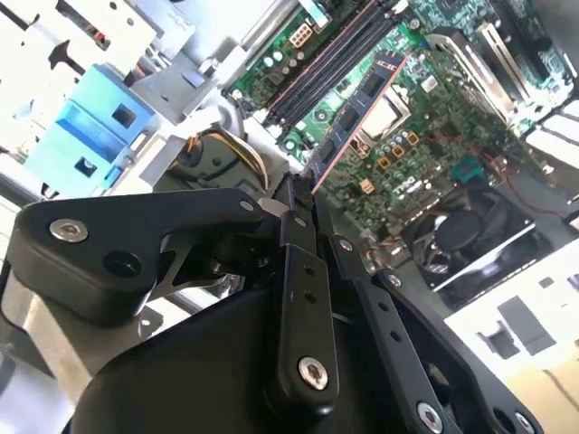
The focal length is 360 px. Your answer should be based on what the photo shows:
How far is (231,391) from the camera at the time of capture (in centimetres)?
6.1

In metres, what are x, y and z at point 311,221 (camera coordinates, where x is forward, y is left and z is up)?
(0.128, -0.008, -0.002)

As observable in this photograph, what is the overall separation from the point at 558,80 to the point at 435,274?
9.16 inches

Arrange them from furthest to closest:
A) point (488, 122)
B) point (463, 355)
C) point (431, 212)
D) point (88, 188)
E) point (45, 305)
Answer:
point (431, 212) > point (488, 122) > point (88, 188) > point (463, 355) > point (45, 305)

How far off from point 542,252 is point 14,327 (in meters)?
0.308

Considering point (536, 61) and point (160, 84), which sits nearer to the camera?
point (160, 84)

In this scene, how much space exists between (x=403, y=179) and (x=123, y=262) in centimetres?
36.0

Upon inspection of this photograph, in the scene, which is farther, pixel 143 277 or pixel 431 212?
pixel 431 212

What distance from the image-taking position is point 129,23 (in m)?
0.185

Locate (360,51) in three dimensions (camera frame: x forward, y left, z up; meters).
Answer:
(0.323, -0.065, 0.150)

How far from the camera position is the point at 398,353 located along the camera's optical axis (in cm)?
7.5

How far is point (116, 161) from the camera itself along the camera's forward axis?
0.218m

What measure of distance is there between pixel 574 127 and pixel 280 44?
28.5cm

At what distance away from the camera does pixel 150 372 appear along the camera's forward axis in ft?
0.186

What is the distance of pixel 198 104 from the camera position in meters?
0.258

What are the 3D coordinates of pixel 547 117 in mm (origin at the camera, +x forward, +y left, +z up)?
(361, -265, 101)

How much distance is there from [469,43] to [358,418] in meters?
0.287

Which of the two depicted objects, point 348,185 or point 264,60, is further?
point 348,185

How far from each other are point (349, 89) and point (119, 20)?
0.218 metres

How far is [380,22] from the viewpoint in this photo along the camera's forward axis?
31.2 centimetres

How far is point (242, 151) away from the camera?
0.370m

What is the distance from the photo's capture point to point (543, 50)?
0.327 m

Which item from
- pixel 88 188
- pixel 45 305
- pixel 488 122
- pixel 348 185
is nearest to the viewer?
pixel 45 305
